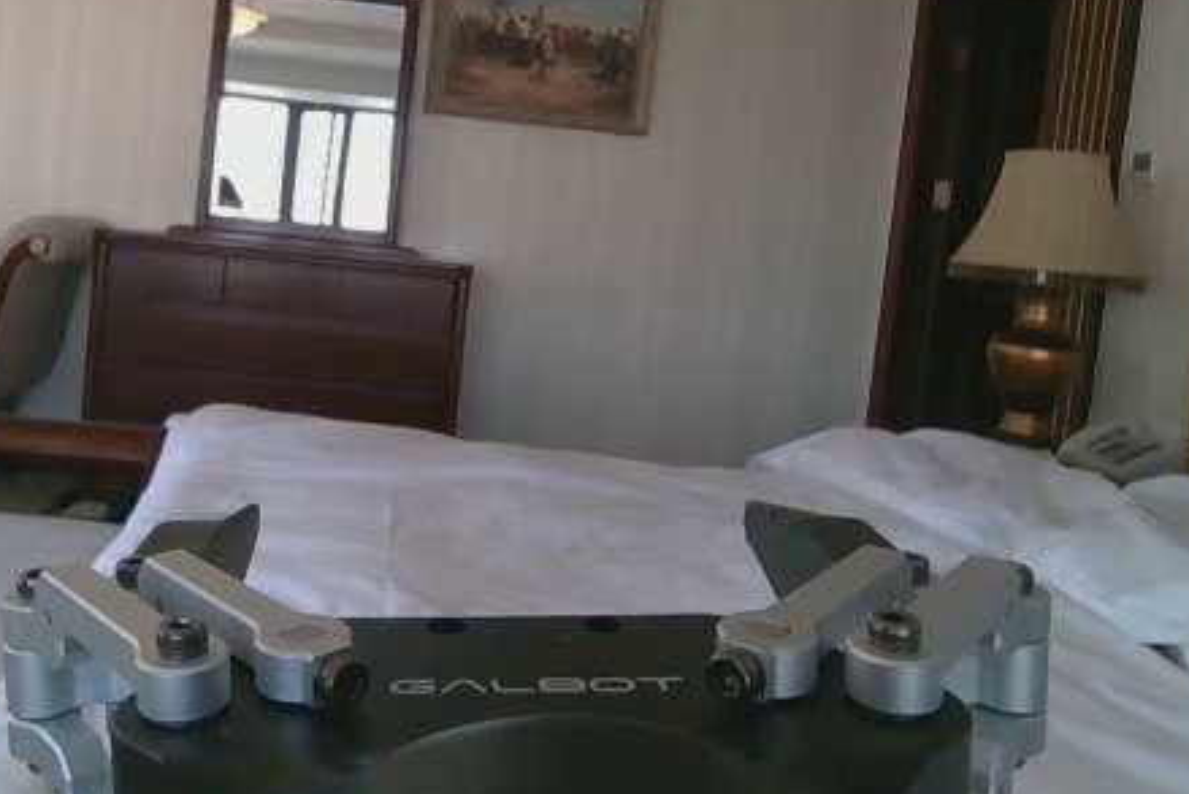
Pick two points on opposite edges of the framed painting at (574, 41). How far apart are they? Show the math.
Physical span ~ 80.5 cm
Endpoints: (431, 25), (654, 50)
Span in the image = sqrt((654 - 431)**2 + (50 - 25)**2) = 224 px
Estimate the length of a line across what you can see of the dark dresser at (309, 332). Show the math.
Physical span ~ 114.8 cm
Endpoints: (89, 325), (463, 337)
Span in the image = sqrt((463 - 89)**2 + (337 - 325)**2) = 374 px
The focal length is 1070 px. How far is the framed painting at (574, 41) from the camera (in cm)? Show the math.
Distance = focal length * physical span / span in the image = 1070 * 80.5 / 224 = 384.5 cm
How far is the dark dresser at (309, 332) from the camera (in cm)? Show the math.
Distance = focal length * physical span / span in the image = 1070 * 114.8 / 374 = 328.4 cm
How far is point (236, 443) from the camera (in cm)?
160.9
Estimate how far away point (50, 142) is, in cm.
369.4
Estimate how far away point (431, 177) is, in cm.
379.8
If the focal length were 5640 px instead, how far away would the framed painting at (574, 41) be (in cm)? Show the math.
Distance = focal length * physical span / span in the image = 5640 * 80.5 / 224 = 2026.9 cm
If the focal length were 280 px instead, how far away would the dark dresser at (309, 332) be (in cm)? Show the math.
Distance = focal length * physical span / span in the image = 280 * 114.8 / 374 = 85.9 cm
